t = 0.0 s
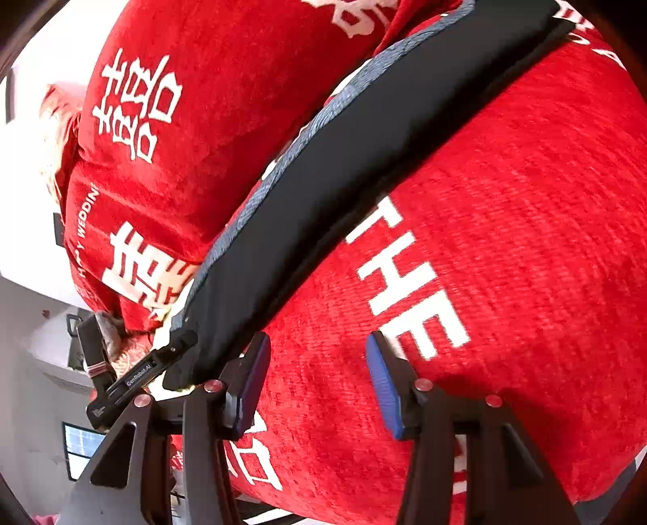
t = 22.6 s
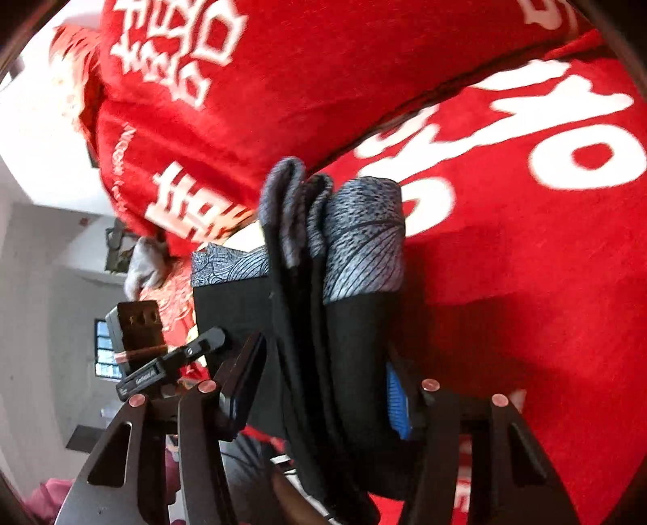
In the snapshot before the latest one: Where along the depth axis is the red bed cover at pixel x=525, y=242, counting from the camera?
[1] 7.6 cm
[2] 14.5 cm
1

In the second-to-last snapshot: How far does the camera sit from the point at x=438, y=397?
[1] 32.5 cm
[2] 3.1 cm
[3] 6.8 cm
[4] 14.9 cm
3

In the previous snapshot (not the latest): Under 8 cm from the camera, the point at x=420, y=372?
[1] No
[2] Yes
1

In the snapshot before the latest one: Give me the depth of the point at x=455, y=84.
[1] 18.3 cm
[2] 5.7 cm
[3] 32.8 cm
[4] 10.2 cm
4

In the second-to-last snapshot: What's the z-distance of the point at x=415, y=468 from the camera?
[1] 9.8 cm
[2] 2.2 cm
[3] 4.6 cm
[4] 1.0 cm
3

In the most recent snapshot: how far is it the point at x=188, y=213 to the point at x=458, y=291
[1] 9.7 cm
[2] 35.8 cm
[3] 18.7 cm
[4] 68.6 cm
4

